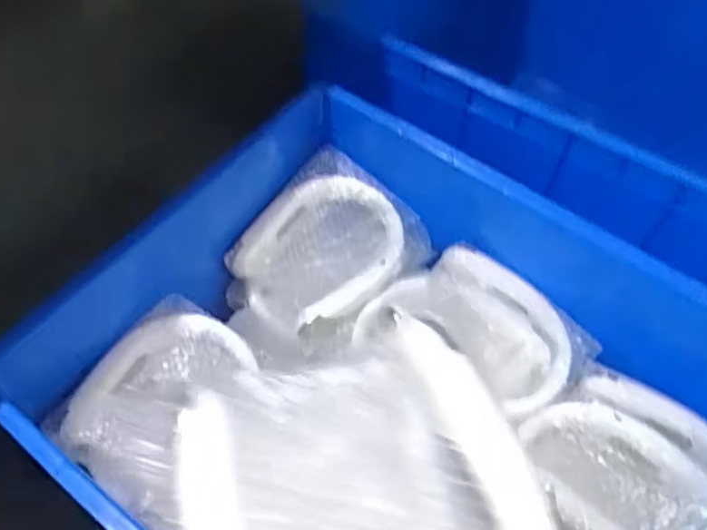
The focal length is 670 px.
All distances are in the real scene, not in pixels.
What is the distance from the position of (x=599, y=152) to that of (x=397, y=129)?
250 mm

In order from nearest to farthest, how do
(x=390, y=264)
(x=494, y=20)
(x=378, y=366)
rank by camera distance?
(x=378, y=366)
(x=390, y=264)
(x=494, y=20)

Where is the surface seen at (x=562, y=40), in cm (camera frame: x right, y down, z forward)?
(47.4, -51.1, 154.6)

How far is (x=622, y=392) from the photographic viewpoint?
770 mm

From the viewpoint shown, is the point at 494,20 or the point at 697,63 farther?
the point at 494,20

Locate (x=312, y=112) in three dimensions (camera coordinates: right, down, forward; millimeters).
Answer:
(-51, -190, 834)

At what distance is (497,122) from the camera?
920 millimetres

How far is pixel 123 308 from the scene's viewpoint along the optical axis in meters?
0.718

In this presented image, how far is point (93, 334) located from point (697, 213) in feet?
2.328

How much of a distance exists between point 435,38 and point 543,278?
2.978 ft

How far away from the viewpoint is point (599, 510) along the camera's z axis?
68.0 centimetres

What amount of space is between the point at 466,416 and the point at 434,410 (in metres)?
0.019

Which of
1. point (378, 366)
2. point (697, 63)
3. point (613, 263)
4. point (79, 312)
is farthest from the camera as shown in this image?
point (697, 63)

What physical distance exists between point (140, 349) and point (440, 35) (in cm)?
111.8

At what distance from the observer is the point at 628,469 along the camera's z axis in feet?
2.319

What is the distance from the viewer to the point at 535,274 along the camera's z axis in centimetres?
83.2

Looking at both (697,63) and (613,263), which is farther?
(697,63)

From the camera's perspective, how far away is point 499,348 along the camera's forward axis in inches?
31.07

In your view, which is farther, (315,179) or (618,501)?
(315,179)

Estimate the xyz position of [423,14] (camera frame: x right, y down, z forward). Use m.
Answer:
(0.151, -0.547, 1.465)

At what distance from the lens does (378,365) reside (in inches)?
14.69

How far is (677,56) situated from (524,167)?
2.274ft

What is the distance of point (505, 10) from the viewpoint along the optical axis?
1.497 metres
